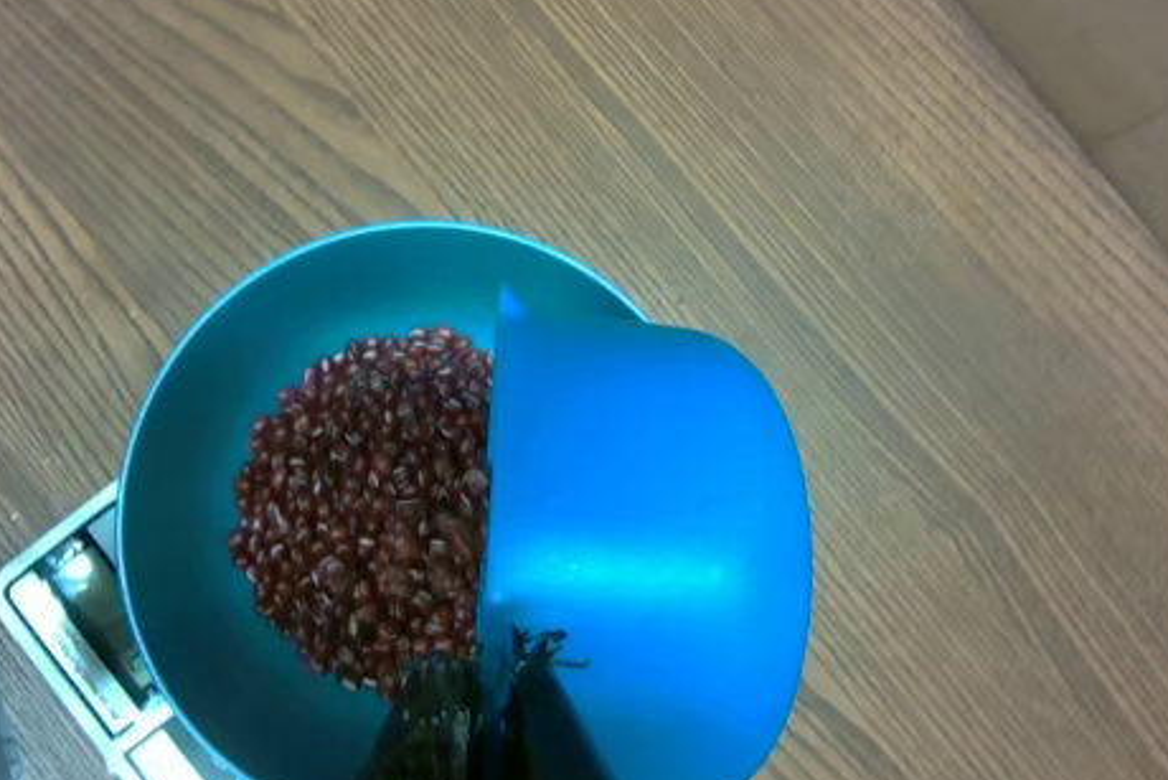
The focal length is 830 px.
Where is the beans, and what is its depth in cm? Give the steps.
Location: (359, 527)
Opposite edges: (339, 677), (380, 338)
Span in pixels = sqrt((380 - 339)^2 + (677 - 338)^2) = 341 px
Real span ≈ 11.3 cm
Depth = focal length * real span / span in pixels = 830 * 11.3 / 341 = 27.5 cm
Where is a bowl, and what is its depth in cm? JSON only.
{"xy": [184, 539], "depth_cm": 24.8}
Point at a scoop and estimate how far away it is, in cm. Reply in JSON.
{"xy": [653, 552], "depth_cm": 10.1}
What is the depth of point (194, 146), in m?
0.34
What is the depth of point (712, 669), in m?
0.10
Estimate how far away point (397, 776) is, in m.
0.07
